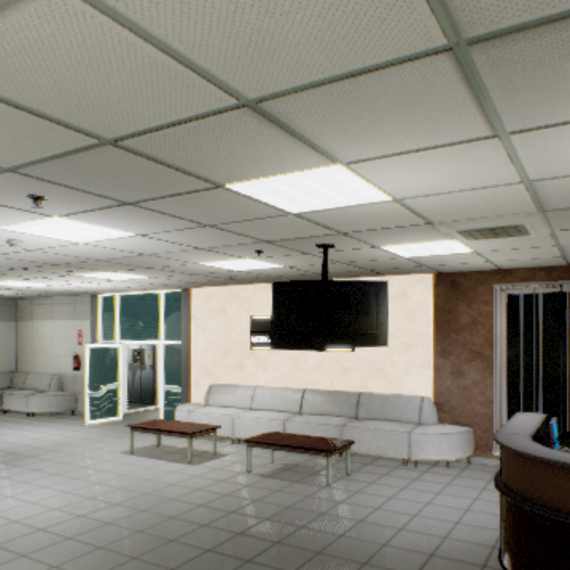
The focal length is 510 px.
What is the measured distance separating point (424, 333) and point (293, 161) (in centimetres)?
638

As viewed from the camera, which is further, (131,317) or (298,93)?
(131,317)

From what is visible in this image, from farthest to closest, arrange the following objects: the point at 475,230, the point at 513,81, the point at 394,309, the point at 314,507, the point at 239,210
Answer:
the point at 394,309 → the point at 314,507 → the point at 475,230 → the point at 239,210 → the point at 513,81

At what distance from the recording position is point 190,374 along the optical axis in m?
11.9

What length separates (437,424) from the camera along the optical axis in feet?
28.0

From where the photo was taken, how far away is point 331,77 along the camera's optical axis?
2324 mm

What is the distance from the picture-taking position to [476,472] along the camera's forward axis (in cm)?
769

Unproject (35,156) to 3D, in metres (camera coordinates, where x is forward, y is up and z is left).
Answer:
(3.38, 0.77, 1.54)

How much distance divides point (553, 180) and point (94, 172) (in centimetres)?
323

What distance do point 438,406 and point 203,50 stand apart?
7.89m

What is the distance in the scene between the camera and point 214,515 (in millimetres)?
5987

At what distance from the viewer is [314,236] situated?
19.1ft

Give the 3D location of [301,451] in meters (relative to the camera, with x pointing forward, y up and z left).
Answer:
(7.40, -2.51, -0.26)

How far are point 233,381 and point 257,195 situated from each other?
25.3 feet

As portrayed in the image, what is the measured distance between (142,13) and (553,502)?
4181 millimetres

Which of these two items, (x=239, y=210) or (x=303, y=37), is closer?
(x=303, y=37)

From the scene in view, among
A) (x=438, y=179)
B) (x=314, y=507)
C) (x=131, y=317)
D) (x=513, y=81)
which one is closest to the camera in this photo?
(x=513, y=81)

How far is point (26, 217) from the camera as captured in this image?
16.6 feet

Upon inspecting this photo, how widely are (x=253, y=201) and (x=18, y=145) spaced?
1.75m

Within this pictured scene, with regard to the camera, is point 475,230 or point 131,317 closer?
point 475,230

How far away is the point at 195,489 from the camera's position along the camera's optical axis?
23.1ft

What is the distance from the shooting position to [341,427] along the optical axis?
8744mm

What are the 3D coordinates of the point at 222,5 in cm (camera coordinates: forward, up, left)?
(185, 93, 20)
